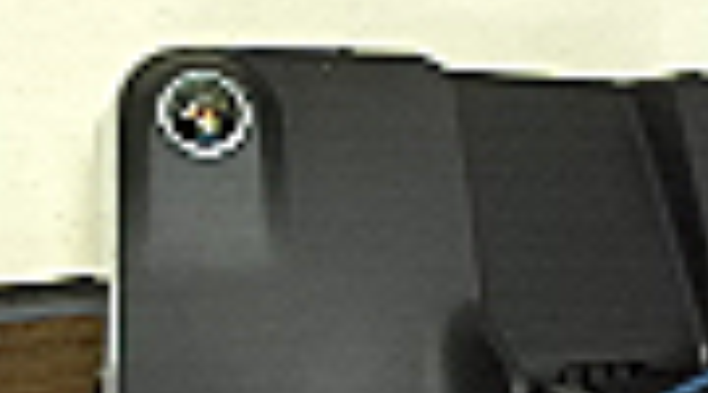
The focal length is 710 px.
**Give me the range from the camera to point (3,216). Roughly is fine. Say it as you would aloud.**
seventy centimetres

**Find the real distance, not the image one, between point (184,168) and point (365,239). Roughly is fine. Say it as you would aloud.**
twelve centimetres

**Measure point (468,279) to point (515,318), straight line. Roughly is fine. Say it as you would aloud.**
six centimetres

**Point (641,326) is how far from the camera? Roughly is fine. Say it as you would aloud.**
fifty-one centimetres

